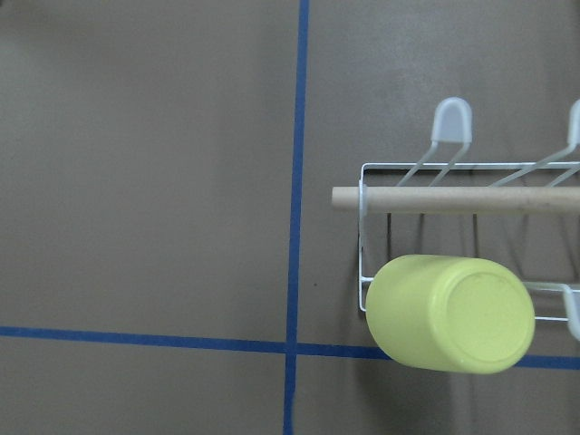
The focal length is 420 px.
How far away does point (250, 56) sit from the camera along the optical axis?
1.423 feet

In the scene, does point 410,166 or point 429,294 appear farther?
point 410,166

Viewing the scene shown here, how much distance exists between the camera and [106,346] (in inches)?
16.08

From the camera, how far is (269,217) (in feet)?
1.315

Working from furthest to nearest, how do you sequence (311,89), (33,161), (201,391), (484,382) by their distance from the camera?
(33,161) → (311,89) → (201,391) → (484,382)

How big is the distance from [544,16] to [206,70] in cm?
33.0

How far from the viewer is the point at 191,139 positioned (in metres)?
0.430

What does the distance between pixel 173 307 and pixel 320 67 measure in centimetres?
27.6

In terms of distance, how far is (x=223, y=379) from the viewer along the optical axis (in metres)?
0.383

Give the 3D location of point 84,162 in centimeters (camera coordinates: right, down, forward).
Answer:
(-22.1, -5.7, 44.8)

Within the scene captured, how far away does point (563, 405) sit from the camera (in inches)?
13.01

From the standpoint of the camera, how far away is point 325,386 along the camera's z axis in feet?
1.199

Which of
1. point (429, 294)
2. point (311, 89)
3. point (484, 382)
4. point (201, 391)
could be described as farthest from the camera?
point (311, 89)

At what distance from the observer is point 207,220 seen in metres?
0.412

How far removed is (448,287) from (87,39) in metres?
0.471

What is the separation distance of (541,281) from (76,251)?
17.25 inches

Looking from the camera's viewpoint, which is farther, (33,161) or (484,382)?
(33,161)

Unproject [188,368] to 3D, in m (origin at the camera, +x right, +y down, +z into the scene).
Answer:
(-0.096, 0.142, 0.390)

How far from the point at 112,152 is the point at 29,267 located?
0.149m

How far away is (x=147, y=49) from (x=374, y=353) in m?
0.391

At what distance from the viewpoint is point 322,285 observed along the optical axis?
381mm

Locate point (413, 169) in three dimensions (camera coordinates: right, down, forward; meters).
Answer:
(0.110, -0.042, 0.377)

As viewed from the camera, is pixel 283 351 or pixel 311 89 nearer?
pixel 283 351
